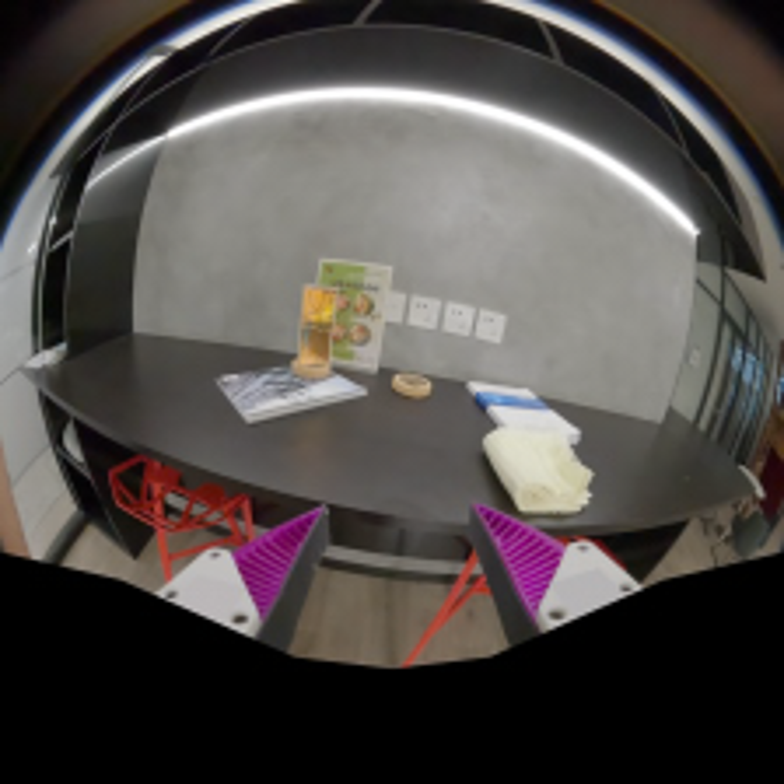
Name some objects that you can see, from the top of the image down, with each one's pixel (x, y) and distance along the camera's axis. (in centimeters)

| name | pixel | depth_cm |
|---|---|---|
| white wall socket | [397, 302] | 87.1 |
| white wall socket | [425, 313] | 87.6 |
| white wall socket | [456, 316] | 87.3 |
| white wall socket | [491, 327] | 87.8 |
| green and white sign | [358, 327] | 85.2 |
| round wooden coaster | [313, 372] | 73.9 |
| round wooden coaster | [411, 386] | 76.0 |
| blue and white book | [264, 393] | 62.2 |
| blue and white book | [509, 407] | 74.7 |
| cream folded towel | [540, 470] | 44.2 |

